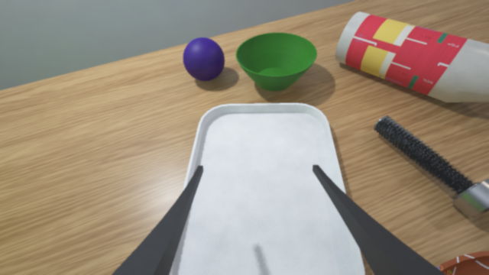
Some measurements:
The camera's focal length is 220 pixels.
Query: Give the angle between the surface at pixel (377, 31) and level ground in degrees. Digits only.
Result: 34
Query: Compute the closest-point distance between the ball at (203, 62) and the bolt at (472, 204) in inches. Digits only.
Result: 7.7
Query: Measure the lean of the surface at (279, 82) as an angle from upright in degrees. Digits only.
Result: 30
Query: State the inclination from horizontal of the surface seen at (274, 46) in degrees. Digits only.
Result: 59
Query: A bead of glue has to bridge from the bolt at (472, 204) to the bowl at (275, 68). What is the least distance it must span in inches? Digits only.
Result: 3.7
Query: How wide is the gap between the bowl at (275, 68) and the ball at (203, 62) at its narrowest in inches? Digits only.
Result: 0.8
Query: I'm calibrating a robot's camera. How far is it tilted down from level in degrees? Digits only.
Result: 51
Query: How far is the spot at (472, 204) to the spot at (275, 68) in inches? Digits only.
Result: 10.0
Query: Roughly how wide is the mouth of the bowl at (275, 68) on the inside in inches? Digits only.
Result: 3.9
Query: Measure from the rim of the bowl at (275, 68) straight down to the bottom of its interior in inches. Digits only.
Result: 1.6
